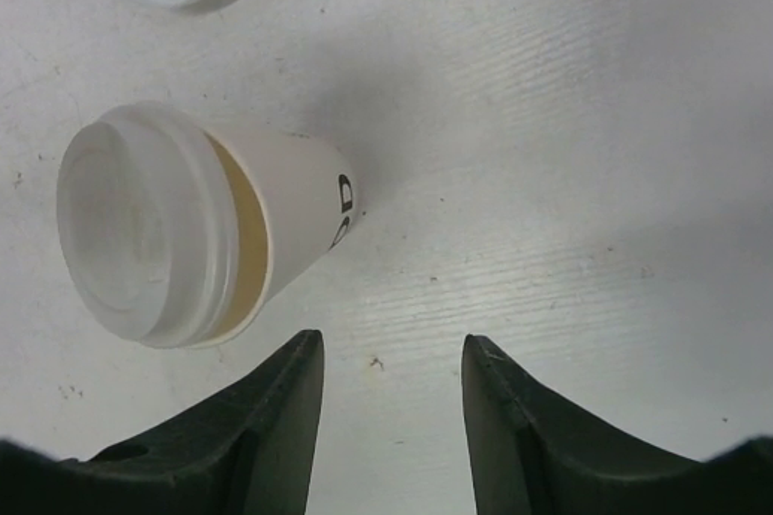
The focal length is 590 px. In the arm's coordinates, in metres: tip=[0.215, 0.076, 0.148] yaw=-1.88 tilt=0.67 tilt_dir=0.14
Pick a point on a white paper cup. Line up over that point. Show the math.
White paper cup: pixel (190, 220)
Spot straight below the gripper: (494, 231)
Gap right in the image ≈ -0.076 m
Gap up in the image ≈ 0.023 m
Image right, in the arm's axes = (cos(yaw), sin(yaw)) = (cos(-1.88), sin(-1.88)) = (-0.304, -0.953)
Image up, in the arm's axes = (-sin(yaw), cos(yaw)) = (0.953, -0.304)
Move = gap right * image right + gap up * image up = -0.076 * (-0.304, -0.953) + 0.023 * (0.953, -0.304) = (0.045, 0.065) m
New position = tip + move = (0.215, 0.076) + (0.045, 0.065) = (0.260, 0.141) m
Length of the move = sqrt(0.045^2 + 0.065^2) = 0.079 m
Lined up before moving (within 0.02 m)? 0.079 >= 0.02, so no
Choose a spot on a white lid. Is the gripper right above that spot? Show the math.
White lid: pixel (146, 221)
Spot straight below the gripper: (494, 231)
Gap right in the image ≈ -0.095 m
Gap up in the image ≈ 0.021 m
Image right, in the arm's axes = (cos(yaw), sin(yaw)) = (cos(-1.88), sin(-1.88)) = (-0.304, -0.953)
Image up, in the arm's axes = (-sin(yaw), cos(yaw)) = (0.953, -0.304)
Move = gap right * image right + gap up * image up = -0.095 * (-0.304, -0.953) + 0.021 * (0.953, -0.304) = (0.049, 0.084) m
New position = tip + move = (0.215, 0.076) + (0.049, 0.084) = (0.264, 0.160) m
Length of the move = sqrt(0.049^2 + 0.084^2) = 0.097 m
Lined up (within 0.02 m)? 0.097 >= 0.02, so no
